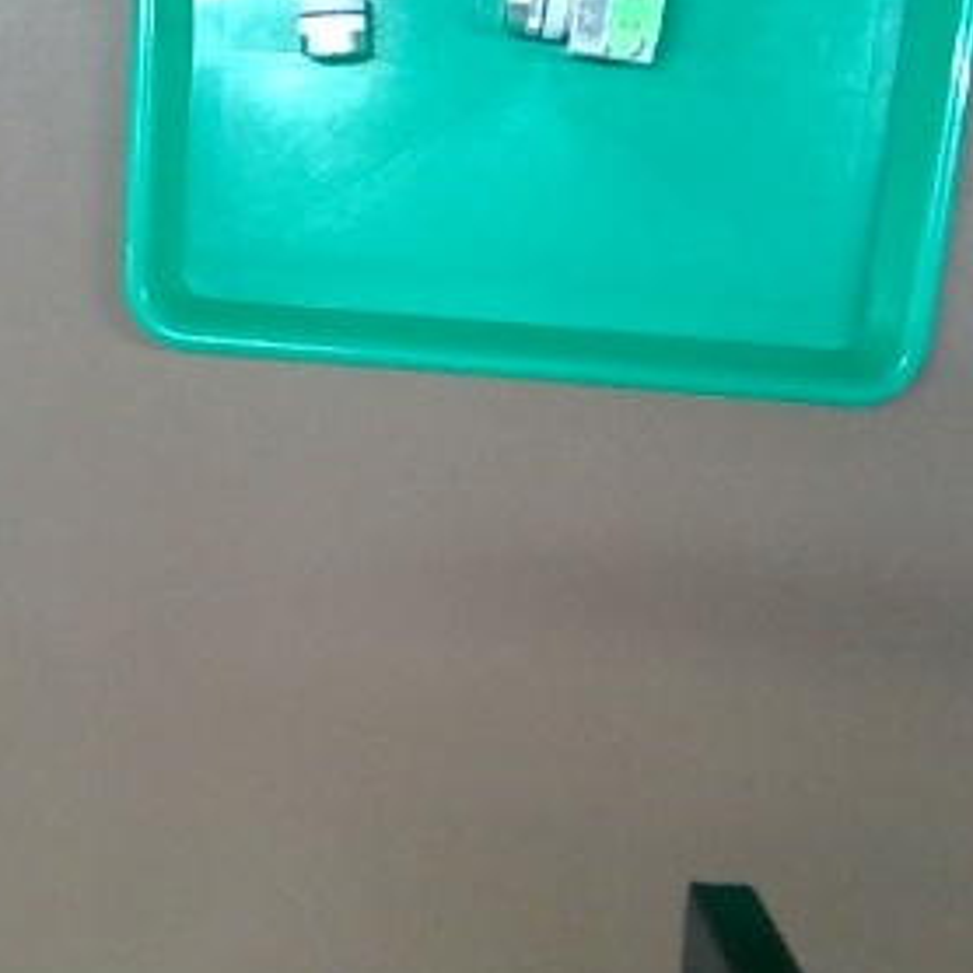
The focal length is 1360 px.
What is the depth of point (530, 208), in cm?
58.2
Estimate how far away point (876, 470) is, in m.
0.599
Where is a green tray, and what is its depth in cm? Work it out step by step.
Pixel: (705, 222)
Endpoints: (139, 32), (967, 83)
Size in the image = √((967 - 139)² + (83 - 32)²) = 830 px
Real size ≈ 33.4 cm
Distance from the camera = focal length · real size / size in the image = 1360 · 33.4 / 830 = 54.7 cm
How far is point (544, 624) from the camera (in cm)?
62.3
